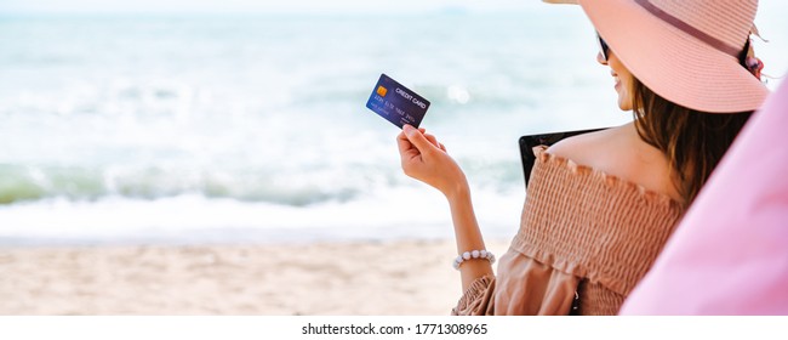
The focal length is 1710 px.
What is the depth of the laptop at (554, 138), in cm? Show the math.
Endpoints: (524, 186), (606, 128)
Actual size ≈ 14.5 cm
Size in pixels = √((606 - 524)² + (186 - 128)²) = 100 px
Distance from the camera = focal length × actual size / size in pixels = 1710 × 14.5 / 100 = 247.9 cm
